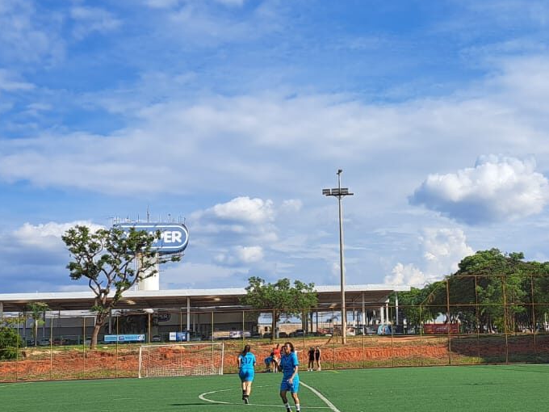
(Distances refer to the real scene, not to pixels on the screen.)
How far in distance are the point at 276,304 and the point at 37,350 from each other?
946 inches

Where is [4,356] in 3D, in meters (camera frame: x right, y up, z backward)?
(-17.50, -9.76, -51.16)

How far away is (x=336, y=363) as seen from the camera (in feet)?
155

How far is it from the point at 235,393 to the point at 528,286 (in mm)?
54190

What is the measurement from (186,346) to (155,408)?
3619cm

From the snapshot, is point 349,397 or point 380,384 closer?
point 349,397

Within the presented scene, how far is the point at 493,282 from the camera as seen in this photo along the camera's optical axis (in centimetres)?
7474

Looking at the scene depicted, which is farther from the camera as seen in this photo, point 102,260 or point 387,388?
point 102,260

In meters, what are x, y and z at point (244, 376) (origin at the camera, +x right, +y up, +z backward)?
(-0.83, -4.64, -21.67)

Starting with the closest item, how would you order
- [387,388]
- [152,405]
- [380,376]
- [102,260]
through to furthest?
[152,405] → [387,388] → [380,376] → [102,260]

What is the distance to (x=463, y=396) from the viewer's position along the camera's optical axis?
917 inches

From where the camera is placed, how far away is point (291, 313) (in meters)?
71.8

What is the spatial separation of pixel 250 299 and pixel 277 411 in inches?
2117

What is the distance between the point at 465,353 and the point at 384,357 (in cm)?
503

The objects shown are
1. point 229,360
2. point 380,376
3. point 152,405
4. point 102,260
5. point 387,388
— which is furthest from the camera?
point 102,260

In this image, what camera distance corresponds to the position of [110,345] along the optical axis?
65867 millimetres

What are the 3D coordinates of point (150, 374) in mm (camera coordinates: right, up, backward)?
(-6863, -9328, -43884)

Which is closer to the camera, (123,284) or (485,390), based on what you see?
(485,390)

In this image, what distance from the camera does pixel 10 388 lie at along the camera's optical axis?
112 ft

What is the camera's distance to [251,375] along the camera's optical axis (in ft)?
72.4

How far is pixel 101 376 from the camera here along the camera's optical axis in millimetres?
43130

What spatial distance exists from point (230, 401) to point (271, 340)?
127ft

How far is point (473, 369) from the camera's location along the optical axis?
40.6 metres
